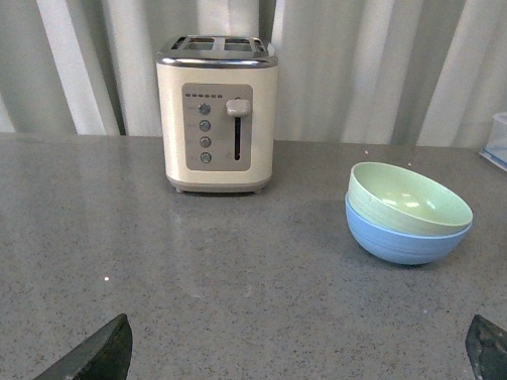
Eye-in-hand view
Query: the blue bowl at (393, 246) less than 840 millimeters from the end effector fingertips
Answer yes or no.
Result: yes
Query: What is the forward (approach-axis) distance from the jaw tips to the green bowl at (400, 194)?
Result: 384 millimeters
Query: Relative to the gripper, how far over to the left or right is the green bowl at (400, 194)?
Result: right: 169 millimeters
